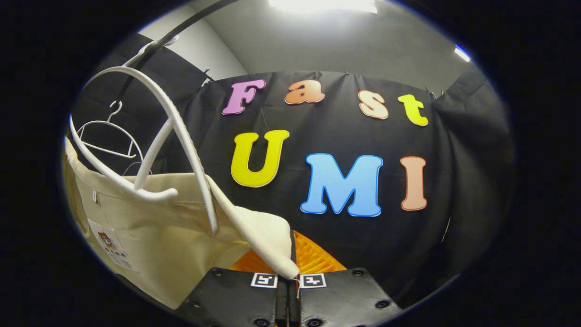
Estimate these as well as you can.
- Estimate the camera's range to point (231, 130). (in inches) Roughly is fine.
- 30 inches
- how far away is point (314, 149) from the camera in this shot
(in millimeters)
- 647 millimeters
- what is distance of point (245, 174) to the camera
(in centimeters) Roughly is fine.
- 65 centimeters
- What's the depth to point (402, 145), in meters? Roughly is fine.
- 0.58 meters
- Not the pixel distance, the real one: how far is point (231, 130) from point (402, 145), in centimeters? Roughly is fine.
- 89 centimeters
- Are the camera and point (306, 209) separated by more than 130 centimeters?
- No
